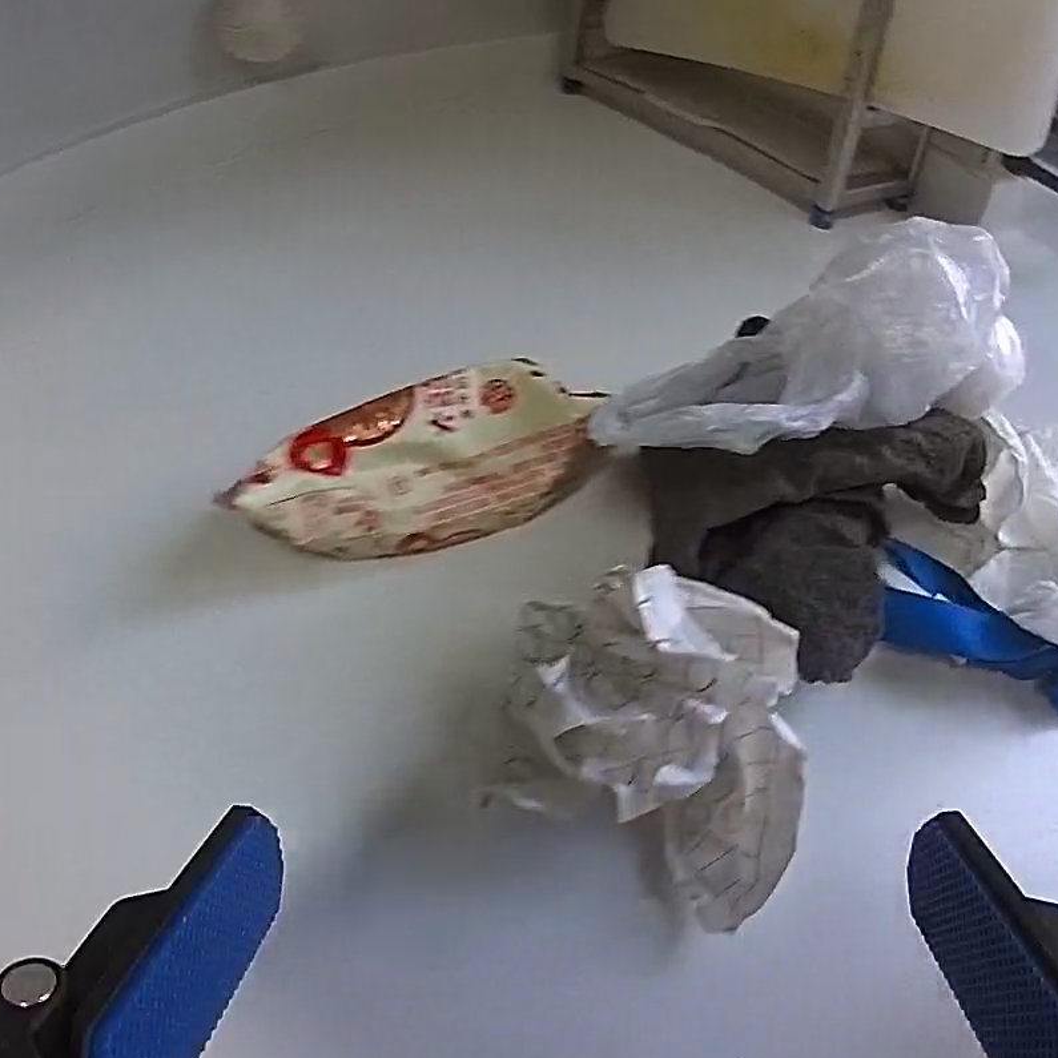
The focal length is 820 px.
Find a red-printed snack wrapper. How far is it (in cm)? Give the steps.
Pixel: (445, 461)
Edge pixels: (389, 392), (442, 547)
Span in the image = sqrt((442 - 389)**2 + (547 - 392)**2) = 164 px
Physical span ~ 4.4 cm
Depth = focal length * physical span / span in the image = 820 * 4.4 / 164 = 22.0 cm
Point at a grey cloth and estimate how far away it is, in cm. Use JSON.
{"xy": [784, 526], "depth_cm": 19.0}
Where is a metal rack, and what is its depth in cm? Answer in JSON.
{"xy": [844, 153], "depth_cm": 32.8}
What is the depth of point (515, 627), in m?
0.202
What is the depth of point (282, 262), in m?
0.298
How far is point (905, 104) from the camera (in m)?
0.296
